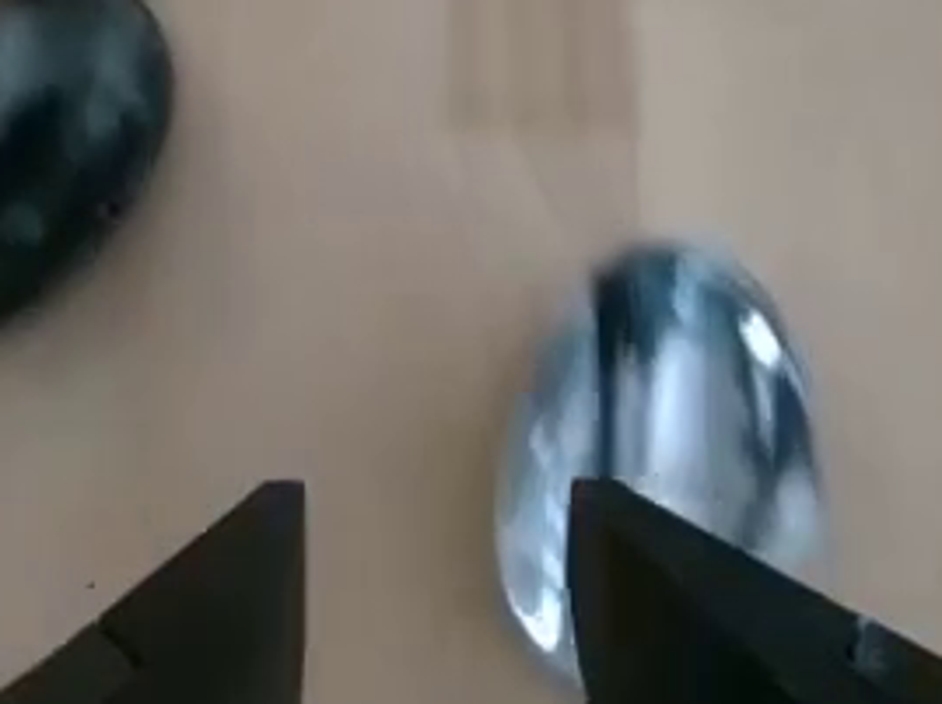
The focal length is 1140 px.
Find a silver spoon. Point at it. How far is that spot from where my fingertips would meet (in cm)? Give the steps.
Where the fingertips would meet: at (434, 519), depth ≈ 10.9 cm
Silver spoon: at (663, 408), depth ≈ 13.7 cm
Forward = object depth - fingertip depth = 13.7 - 10.9 = 2.8 cm
Right of the fingertips ≈ 3.0 cm
Down from the fingertips ≈ -0.9 cm
Straight-line distance = sqrt(forward^2 + right^2 + down^2) = sqrt(2.8^2 + 3.0^2 + (-0.9)^2) = 4.2 cm
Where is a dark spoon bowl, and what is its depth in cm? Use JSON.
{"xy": [19, 117], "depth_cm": 14.3}
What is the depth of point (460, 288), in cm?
16.0
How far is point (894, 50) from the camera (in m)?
0.159
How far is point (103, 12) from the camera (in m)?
0.152
